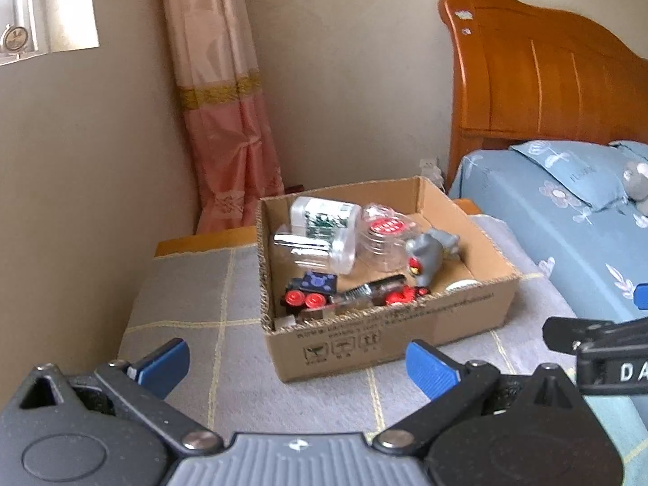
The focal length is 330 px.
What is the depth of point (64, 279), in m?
0.346
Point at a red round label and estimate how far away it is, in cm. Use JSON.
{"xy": [387, 225], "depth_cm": 40.1}
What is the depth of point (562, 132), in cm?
96.0
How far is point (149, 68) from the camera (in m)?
0.621
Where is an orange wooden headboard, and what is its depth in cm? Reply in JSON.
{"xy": [534, 72], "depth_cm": 86.3}
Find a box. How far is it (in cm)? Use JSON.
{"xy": [362, 338], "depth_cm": 28.2}
